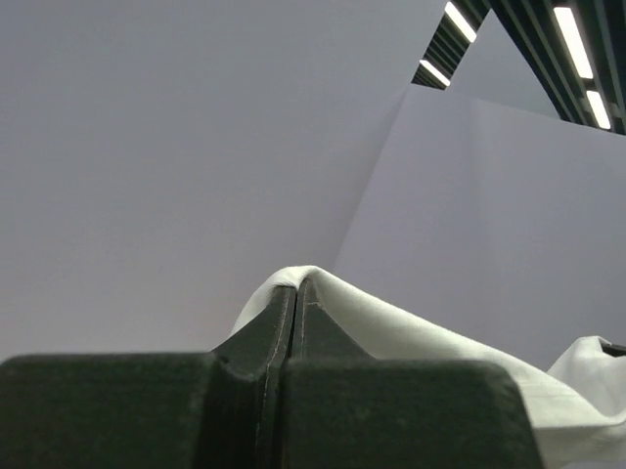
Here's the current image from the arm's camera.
**Estimate the distance from the camera to point 47,329. Answer in meters. Answer in a sentence.**
Looking through the camera, point 47,329 is about 0.714 m away.

**Estimate the distance from the camera to point 206,121. Answer in meters. Answer in a sentence.**
Looking through the camera, point 206,121 is about 0.732 m away.

**Estimate the distance from the camera to point 149,347. Answer in meters. Answer in a sentence.**
Looking through the camera, point 149,347 is about 0.880 m away.

